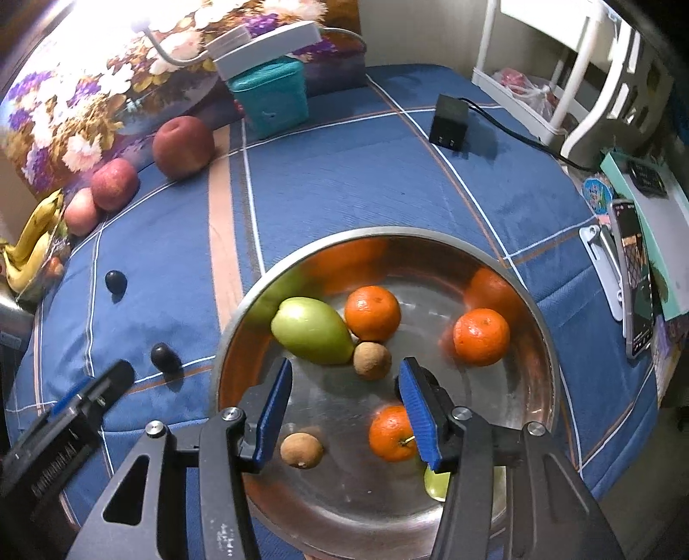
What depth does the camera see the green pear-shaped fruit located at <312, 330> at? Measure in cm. Approximately 15.2 cm.
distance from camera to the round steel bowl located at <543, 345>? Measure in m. Approximately 0.140 m.
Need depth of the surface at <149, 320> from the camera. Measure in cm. Approximately 19.6 cm.
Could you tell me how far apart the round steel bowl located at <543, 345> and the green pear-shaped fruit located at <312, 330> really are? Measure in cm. Approximately 15.5 cm.
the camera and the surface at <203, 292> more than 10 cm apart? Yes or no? Yes.
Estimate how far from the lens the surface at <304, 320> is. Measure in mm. Approximately 153 mm.
